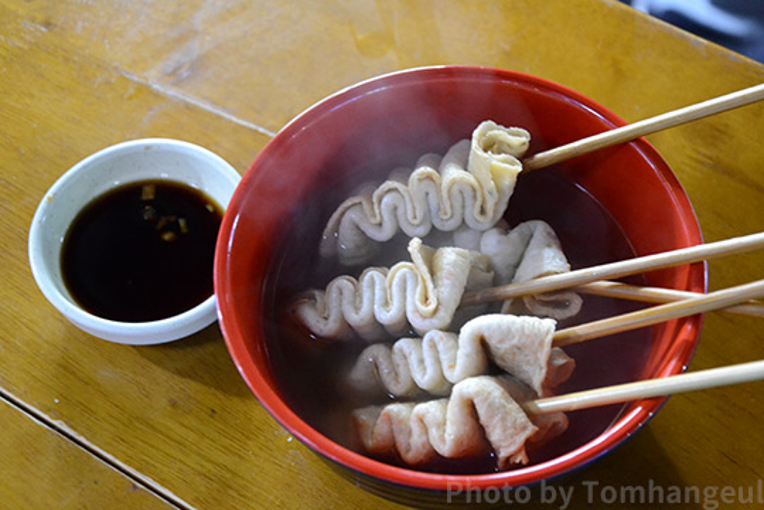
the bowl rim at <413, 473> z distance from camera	33 centimeters
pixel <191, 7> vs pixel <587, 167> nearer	pixel <587, 167>
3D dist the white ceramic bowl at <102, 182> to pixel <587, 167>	22 centimeters
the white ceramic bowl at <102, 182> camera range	46 centimeters
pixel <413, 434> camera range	38 centimeters
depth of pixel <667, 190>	38 centimeters
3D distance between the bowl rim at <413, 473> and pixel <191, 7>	29 centimeters
